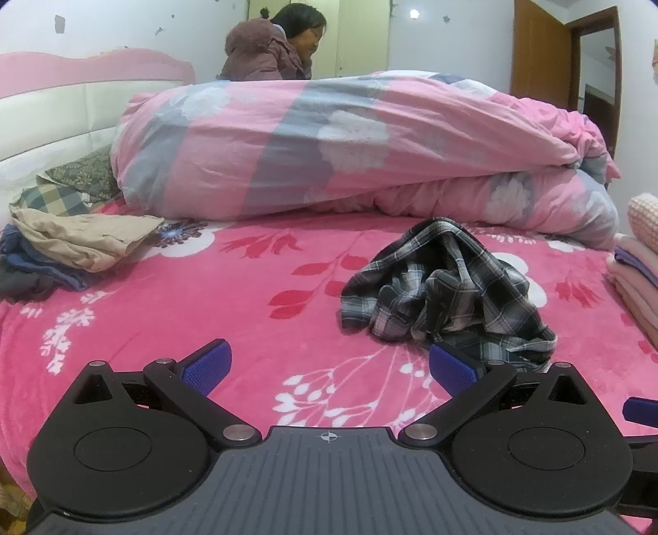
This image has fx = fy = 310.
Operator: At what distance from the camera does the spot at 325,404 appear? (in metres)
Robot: 0.254 metres
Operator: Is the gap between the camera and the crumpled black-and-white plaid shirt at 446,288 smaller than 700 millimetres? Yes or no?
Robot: yes
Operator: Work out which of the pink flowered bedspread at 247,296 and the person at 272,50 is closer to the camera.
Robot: the pink flowered bedspread
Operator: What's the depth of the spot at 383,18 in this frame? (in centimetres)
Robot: 156.3 centimetres
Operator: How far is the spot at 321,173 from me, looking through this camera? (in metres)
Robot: 0.541 metres
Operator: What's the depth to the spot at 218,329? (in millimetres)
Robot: 331 millimetres
